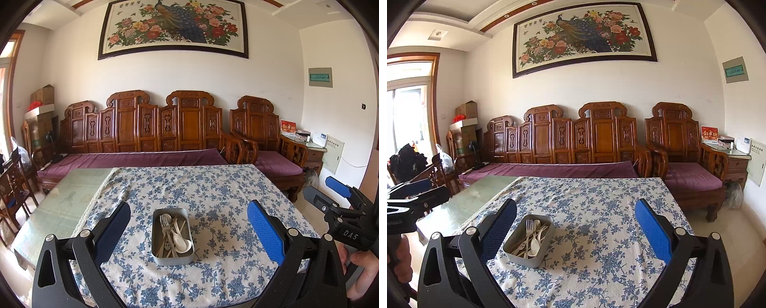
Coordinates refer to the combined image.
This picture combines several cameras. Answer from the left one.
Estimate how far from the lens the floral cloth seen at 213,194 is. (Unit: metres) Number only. 0.683
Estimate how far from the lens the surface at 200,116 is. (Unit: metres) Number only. 1.517
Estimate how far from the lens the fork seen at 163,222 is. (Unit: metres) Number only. 0.479
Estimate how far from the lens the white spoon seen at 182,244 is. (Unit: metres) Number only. 0.401
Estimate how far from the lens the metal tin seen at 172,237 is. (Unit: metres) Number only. 0.429
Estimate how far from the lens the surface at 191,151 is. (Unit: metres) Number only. 1.513
